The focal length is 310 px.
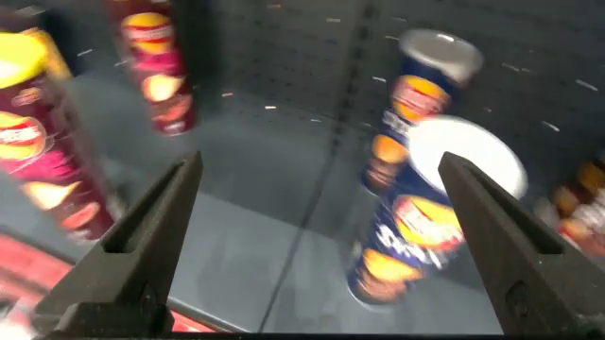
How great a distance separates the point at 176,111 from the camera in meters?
0.452

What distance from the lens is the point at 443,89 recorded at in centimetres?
30.6

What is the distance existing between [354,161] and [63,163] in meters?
0.339

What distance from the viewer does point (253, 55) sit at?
1.424 feet

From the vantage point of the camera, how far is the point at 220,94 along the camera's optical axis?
500 millimetres

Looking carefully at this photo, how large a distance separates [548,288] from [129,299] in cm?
9.2

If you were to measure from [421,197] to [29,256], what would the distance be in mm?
430

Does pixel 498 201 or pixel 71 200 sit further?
pixel 71 200

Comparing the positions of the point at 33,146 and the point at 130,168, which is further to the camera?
the point at 130,168

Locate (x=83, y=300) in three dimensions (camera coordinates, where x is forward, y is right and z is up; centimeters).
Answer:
(6.2, -4.4, -2.7)

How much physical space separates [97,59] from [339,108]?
17.11 inches

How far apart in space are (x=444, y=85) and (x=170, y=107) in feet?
1.177

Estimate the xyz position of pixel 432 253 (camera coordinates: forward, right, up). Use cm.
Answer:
(23.2, 10.0, -6.4)

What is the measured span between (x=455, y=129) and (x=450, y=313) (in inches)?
8.56

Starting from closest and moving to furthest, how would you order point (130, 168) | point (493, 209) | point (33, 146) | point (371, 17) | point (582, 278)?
point (582, 278) < point (493, 209) < point (33, 146) < point (371, 17) < point (130, 168)

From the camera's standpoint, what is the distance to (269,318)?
311mm

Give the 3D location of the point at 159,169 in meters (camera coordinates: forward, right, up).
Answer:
(0.425, -0.196, -0.001)

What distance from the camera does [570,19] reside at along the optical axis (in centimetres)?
28.0

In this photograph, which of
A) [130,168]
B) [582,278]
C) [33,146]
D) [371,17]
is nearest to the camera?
[582,278]

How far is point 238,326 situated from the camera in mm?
305

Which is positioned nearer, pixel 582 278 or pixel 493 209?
pixel 582 278

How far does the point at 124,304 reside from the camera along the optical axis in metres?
0.064

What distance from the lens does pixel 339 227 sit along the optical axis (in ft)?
1.259
